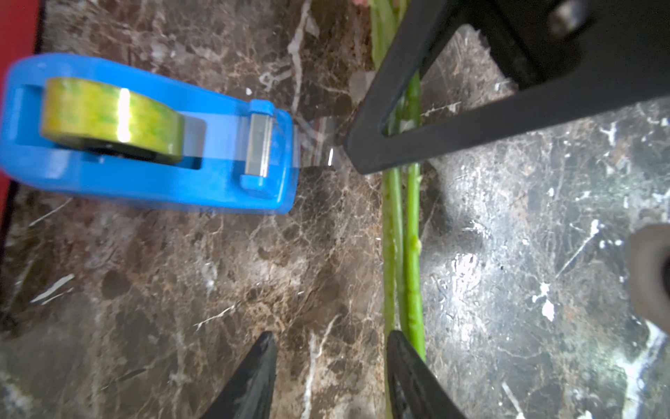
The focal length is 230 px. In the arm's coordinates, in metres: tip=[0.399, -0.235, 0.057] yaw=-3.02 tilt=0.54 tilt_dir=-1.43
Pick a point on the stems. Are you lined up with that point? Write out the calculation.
Stems: at (409, 275)
Spot straight below the gripper: (333, 305)
Gap right in the picture ≈ 0.030 m
Gap up in the picture ≈ 0.026 m
Picture right, in the arm's axes = (cos(yaw), sin(yaw)) = (cos(-3.02), sin(-3.02)) = (-0.993, -0.121)
Picture up, in the arm's axes = (-sin(yaw), cos(yaw)) = (0.121, -0.993)
Move = gap right × picture right + gap up × picture up = 0.030 × (-0.993, -0.121) + 0.026 × (0.121, -0.993) = (-0.027, -0.029) m
New position = tip + move = (0.399, -0.235) + (-0.027, -0.029) = (0.372, -0.264) m
Distance to move = √((-0.027)² + (-0.029)²) = 0.040 m
Lined up (within 0.02 m)? 0.040 ≥ 0.02, so no
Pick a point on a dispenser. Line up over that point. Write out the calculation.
Dispenser: at (224, 181)
Spot straight below the gripper: (333, 305)
Gap right in the picture ≈ -0.051 m
Gap up in the picture ≈ 0.064 m
Picture right, in the arm's axes = (cos(yaw), sin(yaw)) = (cos(-3.02), sin(-3.02)) = (-0.993, -0.121)
Picture up, in the arm's axes = (-sin(yaw), cos(yaw)) = (0.121, -0.993)
Move = gap right × picture right + gap up × picture up = -0.051 × (-0.993, -0.121) + 0.064 × (0.121, -0.993) = (0.058, -0.057) m
New position = tip + move = (0.399, -0.235) + (0.058, -0.057) = (0.457, -0.292) m
Distance to move = √(0.058² + (-0.057)²) = 0.081 m
Already lined up (within 0.02 m)? 0.081 ≥ 0.02, so no
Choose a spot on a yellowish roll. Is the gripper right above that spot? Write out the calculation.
Yellowish roll: at (109, 115)
Spot straight below the gripper: (333, 305)
Gap right in the picture ≈ -0.080 m
Gap up in the picture ≈ 0.081 m
Picture right, in the arm's axes = (cos(yaw), sin(yaw)) = (cos(-3.02), sin(-3.02)) = (-0.993, -0.121)
Picture up, in the arm's axes = (-sin(yaw), cos(yaw)) = (0.121, -0.993)
Move = gap right × picture right + gap up × picture up = -0.080 × (-0.993, -0.121) + 0.081 × (0.121, -0.993) = (0.089, -0.071) m
New position = tip + move = (0.399, -0.235) + (0.089, -0.071) = (0.488, -0.306) m
Distance to move = √(0.089² + (-0.071)²) = 0.114 m
Lined up (within 0.02 m)? 0.114 ≥ 0.02, so no
